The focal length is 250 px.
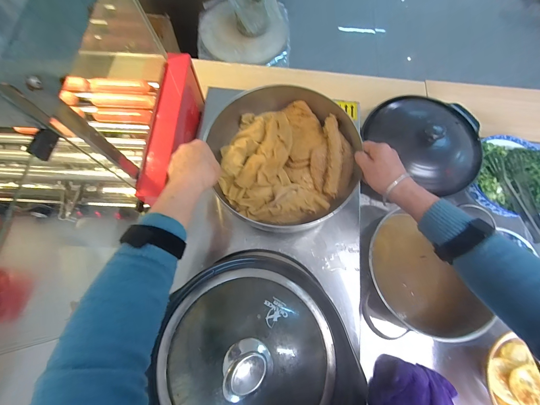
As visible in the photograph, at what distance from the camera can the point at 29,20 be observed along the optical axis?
0.231m

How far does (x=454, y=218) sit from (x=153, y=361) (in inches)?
17.90

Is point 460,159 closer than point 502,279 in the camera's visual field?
No

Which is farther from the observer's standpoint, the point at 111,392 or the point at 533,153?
the point at 533,153

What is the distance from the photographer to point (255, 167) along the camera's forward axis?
475 millimetres

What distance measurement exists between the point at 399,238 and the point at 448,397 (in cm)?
32.5

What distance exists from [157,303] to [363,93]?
794mm

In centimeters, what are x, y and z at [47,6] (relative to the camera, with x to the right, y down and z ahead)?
(-22.4, -19.7, 24.7)

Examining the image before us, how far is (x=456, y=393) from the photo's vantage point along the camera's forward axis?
0.507 m

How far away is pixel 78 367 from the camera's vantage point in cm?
17.8

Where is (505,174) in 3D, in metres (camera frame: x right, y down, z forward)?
(0.588, -0.070, 0.612)

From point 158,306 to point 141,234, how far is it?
0.250 ft

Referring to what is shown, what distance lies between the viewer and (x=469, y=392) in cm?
53.0

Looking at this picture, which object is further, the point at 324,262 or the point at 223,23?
the point at 223,23

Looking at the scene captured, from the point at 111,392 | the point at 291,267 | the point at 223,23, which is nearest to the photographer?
the point at 111,392

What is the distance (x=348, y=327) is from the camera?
1.442ft

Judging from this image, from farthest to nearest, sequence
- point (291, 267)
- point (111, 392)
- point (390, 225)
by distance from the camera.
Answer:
1. point (390, 225)
2. point (291, 267)
3. point (111, 392)

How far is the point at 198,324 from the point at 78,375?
7.85 inches

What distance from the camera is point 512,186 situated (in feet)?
1.949

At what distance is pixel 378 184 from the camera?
1.339ft

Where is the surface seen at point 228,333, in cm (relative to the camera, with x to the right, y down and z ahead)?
(-6.1, 19.4, 36.3)

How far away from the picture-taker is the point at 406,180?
1.245ft

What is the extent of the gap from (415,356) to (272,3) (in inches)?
51.47
